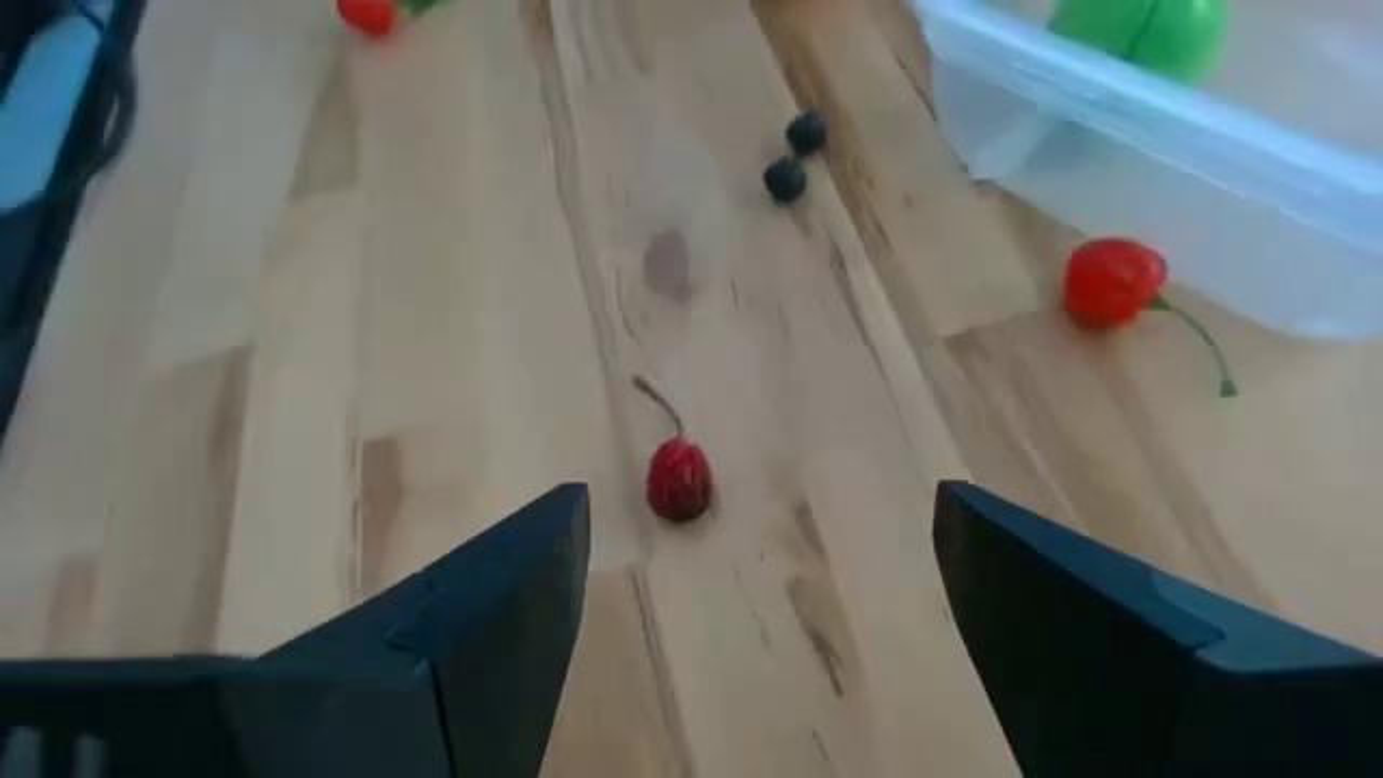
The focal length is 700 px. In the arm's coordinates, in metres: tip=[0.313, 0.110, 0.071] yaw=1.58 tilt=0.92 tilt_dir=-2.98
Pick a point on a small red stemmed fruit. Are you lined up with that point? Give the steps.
Small red stemmed fruit: at (675, 474)
Spot straight below the gripper: (801, 630)
Gap right in the picture ≈ -0.032 m
Gap up in the picture ≈ 0.040 m
Picture right, in the arm's axes = (cos(yaw), sin(yaw)) = (cos(1.58), sin(1.58)) = (-0.009, 1.000)
Picture up, in the arm's axes = (-sin(yaw), cos(yaw)) = (-1.000, -0.009)
Move = gap right * picture right + gap up * picture up = -0.032 * (-0.009, 1.000) + 0.040 * (-1.000, -0.009) = (-0.040, -0.032) m
New position = tip + move = (0.313, 0.110) + (-0.040, -0.032) = (0.273, 0.078) m
Distance to move = sqrt((-0.040)^2 + (-0.032)^2) = 0.051 m
Lined up (within 0.02 m)? 0.051 >= 0.02, so no
